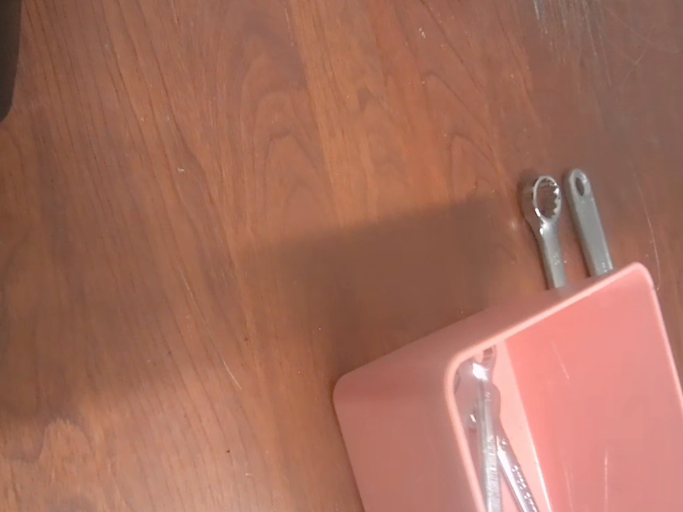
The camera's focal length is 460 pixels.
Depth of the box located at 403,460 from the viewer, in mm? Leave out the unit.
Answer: 187
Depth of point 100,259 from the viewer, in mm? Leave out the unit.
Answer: 175
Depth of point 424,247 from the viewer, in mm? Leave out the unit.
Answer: 283
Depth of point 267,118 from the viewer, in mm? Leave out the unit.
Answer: 236
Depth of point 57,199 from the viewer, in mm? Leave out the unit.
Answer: 170
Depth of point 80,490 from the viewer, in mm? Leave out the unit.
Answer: 153
